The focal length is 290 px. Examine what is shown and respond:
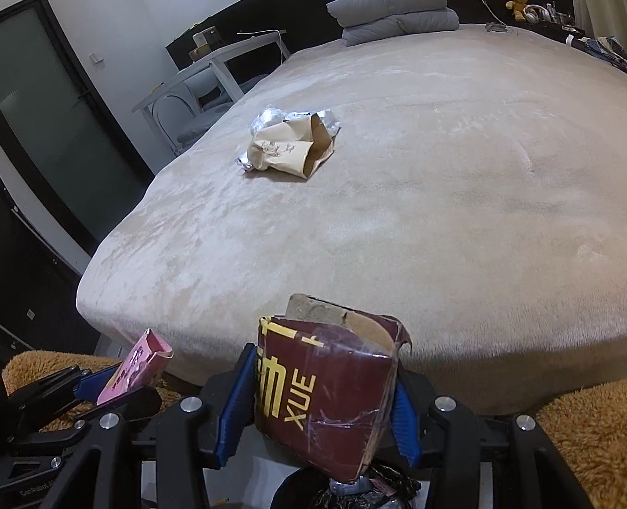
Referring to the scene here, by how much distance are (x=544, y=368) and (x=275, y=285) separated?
0.218m

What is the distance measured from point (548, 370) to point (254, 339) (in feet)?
0.744

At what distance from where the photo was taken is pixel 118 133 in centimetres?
136.9

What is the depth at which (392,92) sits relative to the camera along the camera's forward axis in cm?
39.3

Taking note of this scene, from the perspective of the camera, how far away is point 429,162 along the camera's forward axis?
25.0 centimetres

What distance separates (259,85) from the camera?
3.263 ft

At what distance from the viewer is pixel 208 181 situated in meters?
0.407

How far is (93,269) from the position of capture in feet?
1.240

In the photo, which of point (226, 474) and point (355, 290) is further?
point (226, 474)

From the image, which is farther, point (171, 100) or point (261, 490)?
point (171, 100)

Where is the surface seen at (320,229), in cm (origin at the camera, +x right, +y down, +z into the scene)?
(0.6, -2.1, 24.4)

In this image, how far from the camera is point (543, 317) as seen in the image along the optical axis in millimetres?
137

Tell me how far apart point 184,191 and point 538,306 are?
47.3 centimetres

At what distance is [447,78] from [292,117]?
28.3 cm

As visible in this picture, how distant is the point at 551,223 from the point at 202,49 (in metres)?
1.395

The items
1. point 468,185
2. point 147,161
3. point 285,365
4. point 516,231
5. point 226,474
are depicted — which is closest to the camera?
point 285,365

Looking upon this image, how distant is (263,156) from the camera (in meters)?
0.317

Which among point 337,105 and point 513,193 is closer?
point 513,193

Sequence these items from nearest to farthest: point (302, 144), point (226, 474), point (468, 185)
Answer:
point (468, 185) < point (302, 144) < point (226, 474)

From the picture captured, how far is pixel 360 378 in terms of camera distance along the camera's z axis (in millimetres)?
83

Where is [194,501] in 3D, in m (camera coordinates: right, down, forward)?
(-0.025, 0.049, 0.038)

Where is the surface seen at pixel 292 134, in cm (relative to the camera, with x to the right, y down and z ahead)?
(-2.4, -14.0, 31.2)

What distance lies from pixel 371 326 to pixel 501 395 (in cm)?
18.7
